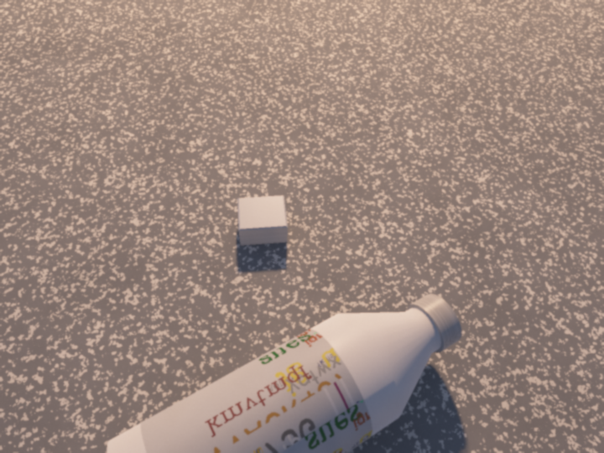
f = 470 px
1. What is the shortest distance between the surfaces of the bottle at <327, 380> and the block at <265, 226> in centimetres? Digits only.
7.8
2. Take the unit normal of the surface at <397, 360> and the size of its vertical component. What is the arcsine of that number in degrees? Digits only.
55
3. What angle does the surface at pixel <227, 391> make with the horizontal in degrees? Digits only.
33
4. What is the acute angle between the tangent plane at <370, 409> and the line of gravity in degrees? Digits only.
40
